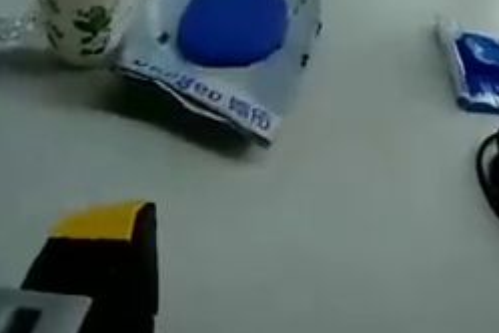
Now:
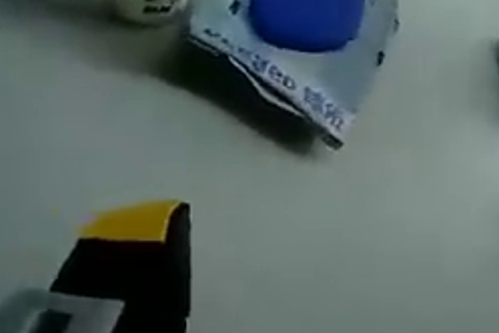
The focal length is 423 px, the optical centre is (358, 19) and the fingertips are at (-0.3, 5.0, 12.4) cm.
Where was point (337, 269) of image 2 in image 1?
[288, 259]
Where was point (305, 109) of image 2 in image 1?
[231, 116]
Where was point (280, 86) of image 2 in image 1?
[205, 98]
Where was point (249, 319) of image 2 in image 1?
[211, 316]
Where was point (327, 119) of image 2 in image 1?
[254, 122]
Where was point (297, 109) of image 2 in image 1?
[223, 117]
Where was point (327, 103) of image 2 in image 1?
[253, 108]
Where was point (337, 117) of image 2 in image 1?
[264, 119]
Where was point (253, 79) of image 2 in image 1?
[179, 96]
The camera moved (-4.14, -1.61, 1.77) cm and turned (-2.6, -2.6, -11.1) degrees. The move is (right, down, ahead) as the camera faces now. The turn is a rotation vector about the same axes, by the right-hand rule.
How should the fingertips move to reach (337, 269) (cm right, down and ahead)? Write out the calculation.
Same point in image 1: (288, 259)
Lens distortion: too large to triangulate
Depth ≈ 18.5 cm
Right of the camera ≈ -1.0 cm
Down from the camera ≈ 12.6 cm
Offset = (right, down, depth) - fingertips = (-1.0, 12.6, 18.5) - (-0.3, 5.0, 12.4) = (-0.7, 7.6, 6.1) cm
If I closed now, would that point be between the fingertips? no
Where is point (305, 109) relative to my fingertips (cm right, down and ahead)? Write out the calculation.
Same point in image 1: (231, 116)
Lens distortion: too large to triangulate
Depth ≈ 21.1 cm
Right of the camera = (x - centre x) · depth / focal length = (305 - 358) · 21.1 / 423 = -2.6 cm
Down from the camera = (y - centre y) · depth / focal length = (109 - 19) · 21.1 / 423 = 4.5 cm
Offset = (right, down, depth) - fingertips = (-2.6, 4.5, 21.1) - (-0.3, 5.0, 12.4) = (-2.3, -0.5, 8.7) cm
If I closed now, would that point be between the fingertips? no
